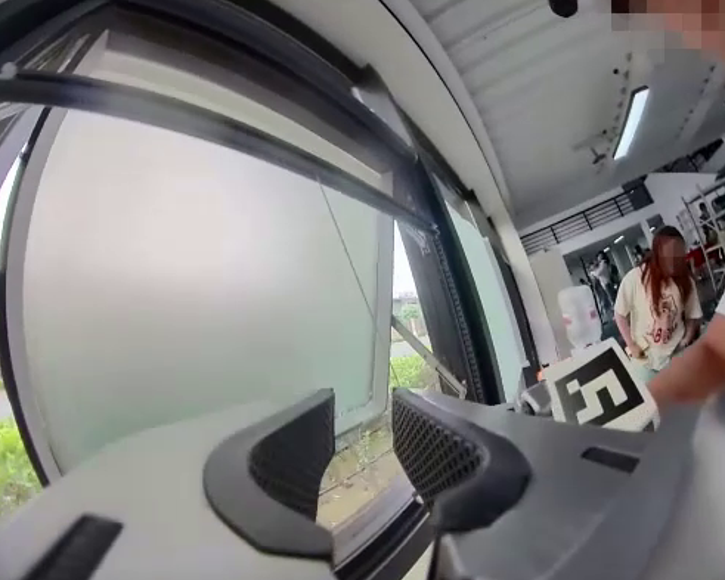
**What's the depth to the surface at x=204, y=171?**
31.9 centimeters

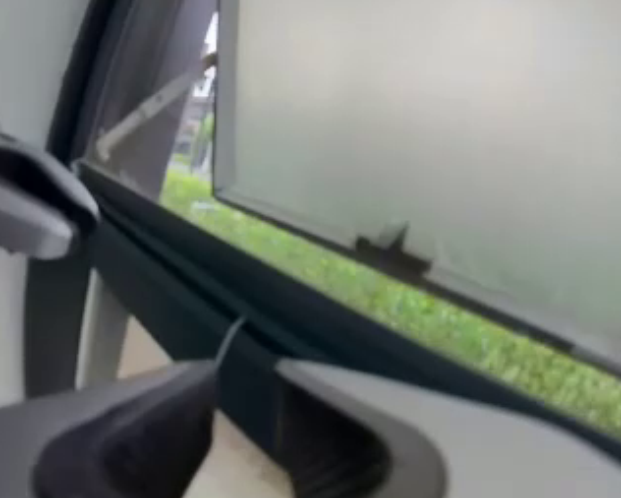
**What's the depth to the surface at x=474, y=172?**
38.5 centimeters

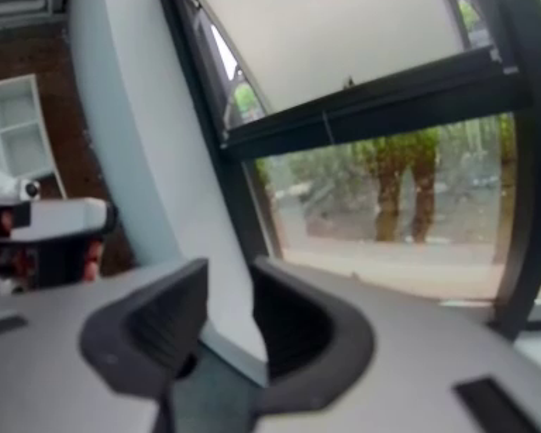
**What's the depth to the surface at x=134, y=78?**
49.4 centimeters

